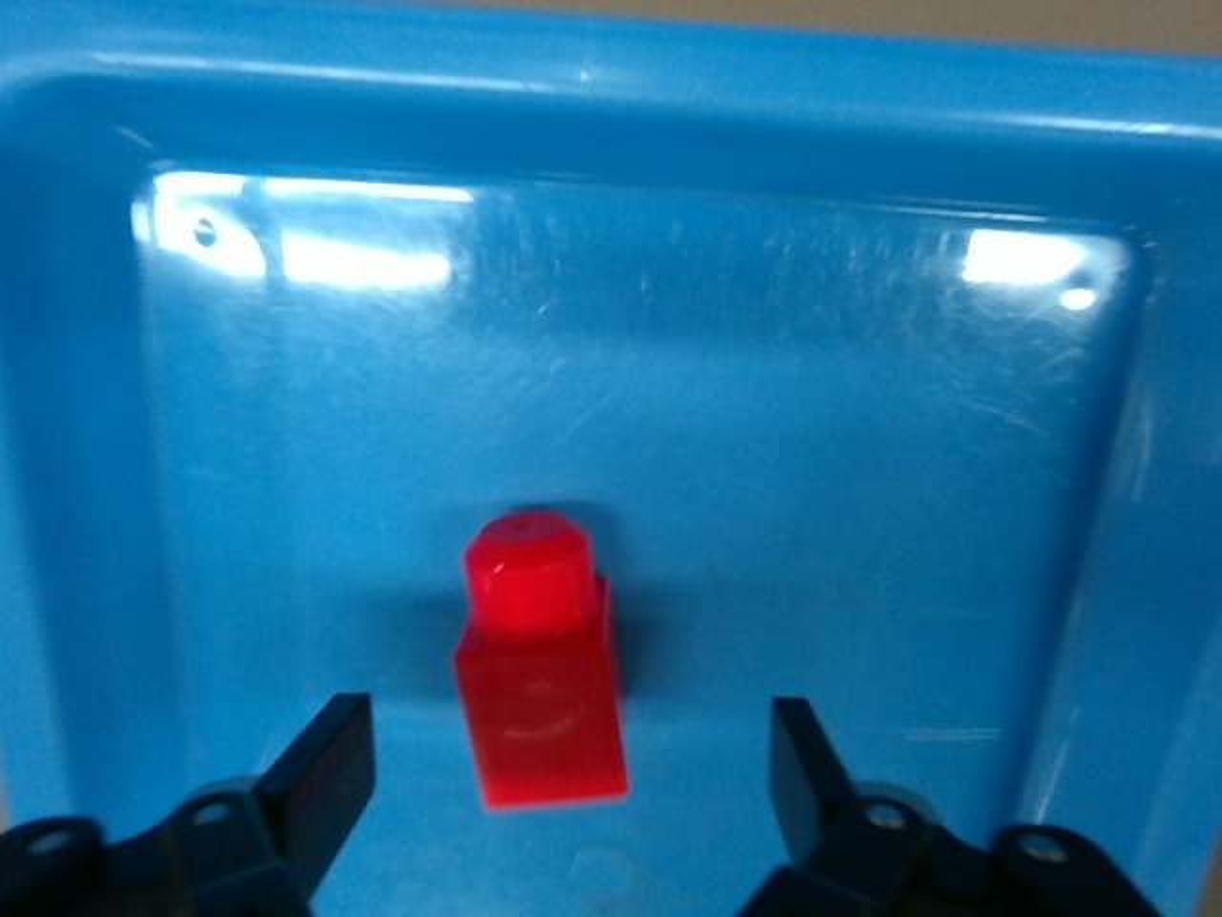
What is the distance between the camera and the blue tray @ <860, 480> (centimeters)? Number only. 16.9
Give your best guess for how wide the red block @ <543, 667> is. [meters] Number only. 0.033
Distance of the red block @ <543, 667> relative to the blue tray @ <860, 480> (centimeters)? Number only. 8.2
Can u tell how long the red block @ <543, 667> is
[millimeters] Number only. 62
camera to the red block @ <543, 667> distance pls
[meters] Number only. 0.148
